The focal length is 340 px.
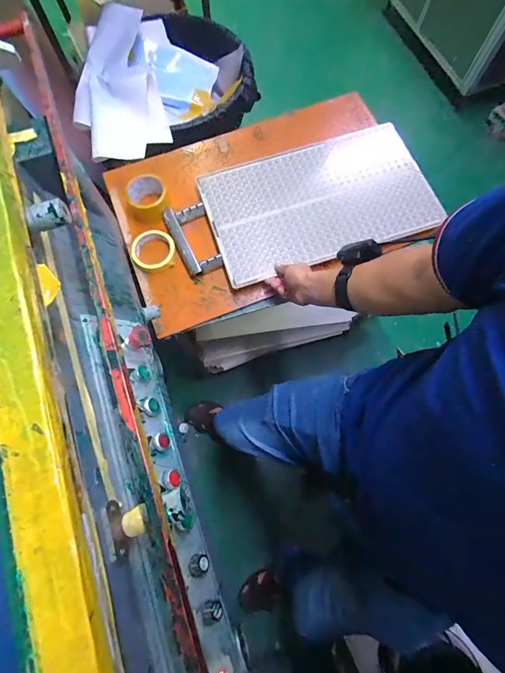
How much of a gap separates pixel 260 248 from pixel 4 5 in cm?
143.9

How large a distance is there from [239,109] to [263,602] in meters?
1.55

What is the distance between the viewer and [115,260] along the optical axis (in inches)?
25.93

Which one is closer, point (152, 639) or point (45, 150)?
point (152, 639)

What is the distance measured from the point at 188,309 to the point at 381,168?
1.835 ft

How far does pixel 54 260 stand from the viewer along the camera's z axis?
1.679 feet

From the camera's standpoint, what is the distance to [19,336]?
287mm

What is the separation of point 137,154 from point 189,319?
590 mm

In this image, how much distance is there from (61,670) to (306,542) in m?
1.08

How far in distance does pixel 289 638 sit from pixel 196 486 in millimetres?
526

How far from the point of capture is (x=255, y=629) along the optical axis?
101.7 centimetres

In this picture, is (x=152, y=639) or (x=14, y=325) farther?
(x=152, y=639)

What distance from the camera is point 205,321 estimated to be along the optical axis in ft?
2.40

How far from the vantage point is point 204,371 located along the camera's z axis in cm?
122.7

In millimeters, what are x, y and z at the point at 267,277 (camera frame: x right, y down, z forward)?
(31, -126, 715)

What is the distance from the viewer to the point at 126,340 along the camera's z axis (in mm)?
560

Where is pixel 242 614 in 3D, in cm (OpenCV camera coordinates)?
(-3.1, 85.7, 103.5)

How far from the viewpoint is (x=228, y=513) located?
3.821 feet

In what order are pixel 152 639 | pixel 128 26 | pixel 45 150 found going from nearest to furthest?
1. pixel 152 639
2. pixel 45 150
3. pixel 128 26

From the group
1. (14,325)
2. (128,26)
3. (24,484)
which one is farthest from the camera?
(128,26)

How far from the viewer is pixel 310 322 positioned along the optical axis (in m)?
1.17

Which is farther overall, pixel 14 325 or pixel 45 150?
pixel 45 150

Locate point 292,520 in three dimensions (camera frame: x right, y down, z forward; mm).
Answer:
(137, 636, 1161)
